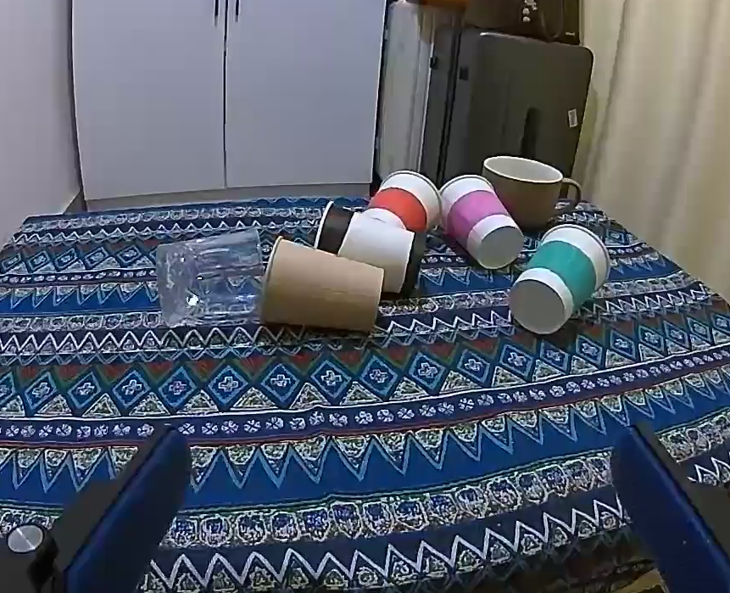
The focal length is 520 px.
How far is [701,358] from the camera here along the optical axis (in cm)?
40.1

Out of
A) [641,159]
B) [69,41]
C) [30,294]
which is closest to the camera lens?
[30,294]

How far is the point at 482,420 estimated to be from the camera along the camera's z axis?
33.8 cm

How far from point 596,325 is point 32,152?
4.511 ft

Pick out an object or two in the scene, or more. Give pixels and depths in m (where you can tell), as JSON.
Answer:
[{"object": "clear plastic cup", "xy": [208, 277]}, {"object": "black-and-white cup", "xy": [375, 245], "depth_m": 0.436}, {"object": "grey mug", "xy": [526, 190], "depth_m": 0.571}, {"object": "teal-banded cup", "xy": [561, 277], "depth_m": 0.404}, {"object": "pink-banded cup", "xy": [481, 220], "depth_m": 0.505}, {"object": "red-banded cup", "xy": [407, 203], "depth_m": 0.511}]

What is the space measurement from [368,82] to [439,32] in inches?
13.19

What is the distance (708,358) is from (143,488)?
47.0 centimetres

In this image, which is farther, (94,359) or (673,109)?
(673,109)

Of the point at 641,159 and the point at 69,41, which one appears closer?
the point at 641,159

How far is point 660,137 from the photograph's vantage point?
103.6 centimetres

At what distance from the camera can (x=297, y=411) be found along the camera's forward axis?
33.7cm

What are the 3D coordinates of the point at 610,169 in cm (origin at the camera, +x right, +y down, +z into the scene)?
(63.2, -33.0, 122.7)

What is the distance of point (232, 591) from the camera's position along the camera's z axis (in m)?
0.222

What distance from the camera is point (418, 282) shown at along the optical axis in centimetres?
48.9

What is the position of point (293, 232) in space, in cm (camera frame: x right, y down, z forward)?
(-7.8, -6.9, 56.4)

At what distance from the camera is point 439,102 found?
1.334 m

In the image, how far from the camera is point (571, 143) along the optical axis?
4.242 ft

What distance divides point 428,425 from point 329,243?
17.7 centimetres
